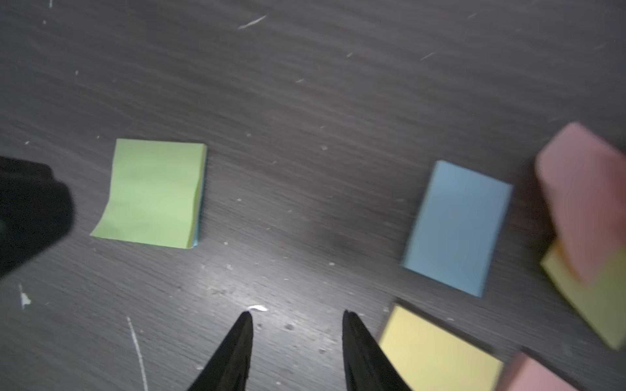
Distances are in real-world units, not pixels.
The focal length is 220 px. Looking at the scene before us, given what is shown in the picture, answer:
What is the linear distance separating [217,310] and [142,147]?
0.137m

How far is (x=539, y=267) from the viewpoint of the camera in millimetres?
154

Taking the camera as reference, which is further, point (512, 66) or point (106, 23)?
point (106, 23)

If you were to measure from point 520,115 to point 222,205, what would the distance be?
23.2 cm

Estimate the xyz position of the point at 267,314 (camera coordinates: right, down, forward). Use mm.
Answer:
(-26, 84, 169)

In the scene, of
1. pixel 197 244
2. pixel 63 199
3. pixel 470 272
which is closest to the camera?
pixel 63 199

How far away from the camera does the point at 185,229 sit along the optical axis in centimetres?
16.6

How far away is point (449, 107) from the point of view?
6.47 inches

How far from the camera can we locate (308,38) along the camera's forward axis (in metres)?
0.176

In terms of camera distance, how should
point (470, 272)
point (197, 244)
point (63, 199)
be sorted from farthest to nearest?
1. point (197, 244)
2. point (470, 272)
3. point (63, 199)

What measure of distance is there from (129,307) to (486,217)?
0.920 ft

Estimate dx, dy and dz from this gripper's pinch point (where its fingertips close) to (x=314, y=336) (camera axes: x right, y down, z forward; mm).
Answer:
(9, 47, 70)

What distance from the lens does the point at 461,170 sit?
15.8cm

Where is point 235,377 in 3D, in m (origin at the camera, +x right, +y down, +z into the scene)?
(-0.021, 0.053, 0.070)

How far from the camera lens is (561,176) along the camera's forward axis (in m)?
0.150

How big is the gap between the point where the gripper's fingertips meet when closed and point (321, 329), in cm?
8.3

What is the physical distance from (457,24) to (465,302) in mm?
193

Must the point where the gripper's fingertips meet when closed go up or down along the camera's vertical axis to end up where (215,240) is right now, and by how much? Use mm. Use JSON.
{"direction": "up", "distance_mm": 19}

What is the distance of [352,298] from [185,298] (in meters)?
0.131

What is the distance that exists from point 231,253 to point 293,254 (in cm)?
4.9

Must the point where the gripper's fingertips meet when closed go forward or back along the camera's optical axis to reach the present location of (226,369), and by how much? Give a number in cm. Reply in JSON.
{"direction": "back", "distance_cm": 3.2}

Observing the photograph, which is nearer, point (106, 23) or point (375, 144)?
point (375, 144)

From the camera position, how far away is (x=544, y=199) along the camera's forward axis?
0.156 meters

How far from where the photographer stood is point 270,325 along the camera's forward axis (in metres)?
0.168

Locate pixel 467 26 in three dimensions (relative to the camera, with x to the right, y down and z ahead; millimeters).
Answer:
(125, -121, 166)

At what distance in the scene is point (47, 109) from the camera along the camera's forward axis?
19.3 centimetres

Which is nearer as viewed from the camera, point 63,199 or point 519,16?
point 63,199
